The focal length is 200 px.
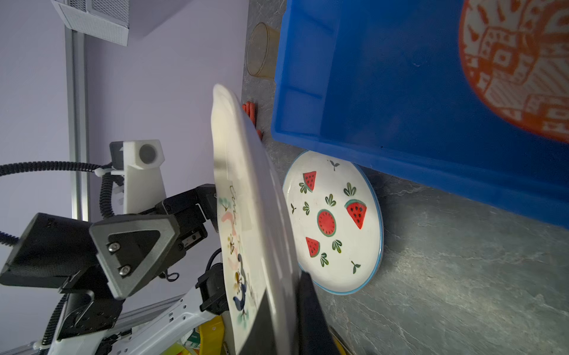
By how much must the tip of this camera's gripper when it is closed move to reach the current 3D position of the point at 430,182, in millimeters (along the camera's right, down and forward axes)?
(101, -43, 45)

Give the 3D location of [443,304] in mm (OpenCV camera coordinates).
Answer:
(166, 134, 213)

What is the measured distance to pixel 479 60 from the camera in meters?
0.107

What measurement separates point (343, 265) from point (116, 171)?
314 mm

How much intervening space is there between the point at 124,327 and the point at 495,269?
2.919 ft

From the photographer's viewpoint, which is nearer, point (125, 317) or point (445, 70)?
point (445, 70)

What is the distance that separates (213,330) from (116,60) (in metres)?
0.822

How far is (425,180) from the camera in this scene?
0.142 meters

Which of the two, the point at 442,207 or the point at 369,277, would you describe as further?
the point at 369,277

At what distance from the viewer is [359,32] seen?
0.954 ft

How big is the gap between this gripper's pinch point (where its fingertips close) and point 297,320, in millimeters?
28

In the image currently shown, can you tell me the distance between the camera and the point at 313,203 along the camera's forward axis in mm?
339

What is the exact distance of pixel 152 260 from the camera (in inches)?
6.59

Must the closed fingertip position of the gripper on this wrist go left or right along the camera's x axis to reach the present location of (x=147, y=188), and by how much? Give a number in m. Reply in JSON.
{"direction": "left", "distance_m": 0.168}

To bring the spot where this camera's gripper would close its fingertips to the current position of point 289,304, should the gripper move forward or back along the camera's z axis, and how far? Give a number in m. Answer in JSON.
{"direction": "back", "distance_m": 0.023}

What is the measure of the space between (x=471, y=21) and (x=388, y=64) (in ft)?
0.541

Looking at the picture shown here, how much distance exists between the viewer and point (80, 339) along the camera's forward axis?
0.846ft

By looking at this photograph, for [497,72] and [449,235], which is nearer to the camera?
[497,72]

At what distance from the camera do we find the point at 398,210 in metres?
0.251

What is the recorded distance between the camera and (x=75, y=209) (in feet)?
1.672

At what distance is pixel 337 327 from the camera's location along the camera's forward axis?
1.076ft

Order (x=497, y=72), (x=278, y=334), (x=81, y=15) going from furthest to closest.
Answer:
(x=81, y=15), (x=497, y=72), (x=278, y=334)

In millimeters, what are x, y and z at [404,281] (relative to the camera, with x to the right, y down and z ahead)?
(143, 127, 245)

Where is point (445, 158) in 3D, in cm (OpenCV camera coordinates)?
(16.3, -1.2, 20.7)

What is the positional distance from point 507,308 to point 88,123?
795mm

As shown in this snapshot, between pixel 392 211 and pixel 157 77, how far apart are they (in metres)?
0.658

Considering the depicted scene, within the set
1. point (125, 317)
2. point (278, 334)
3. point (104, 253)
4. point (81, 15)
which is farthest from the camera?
point (125, 317)
